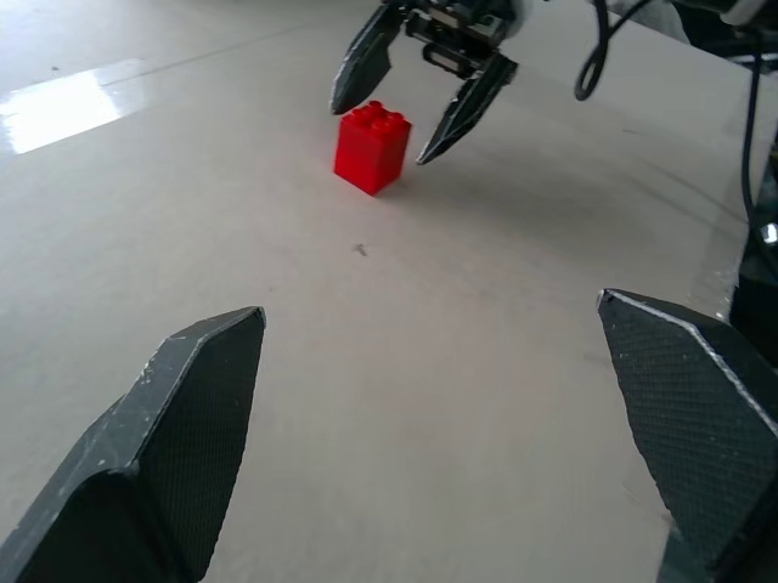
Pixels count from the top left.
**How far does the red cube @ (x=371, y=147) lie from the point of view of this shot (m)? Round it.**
About 0.25 m from the camera.

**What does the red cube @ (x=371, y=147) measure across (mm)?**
Looks like 39 mm.

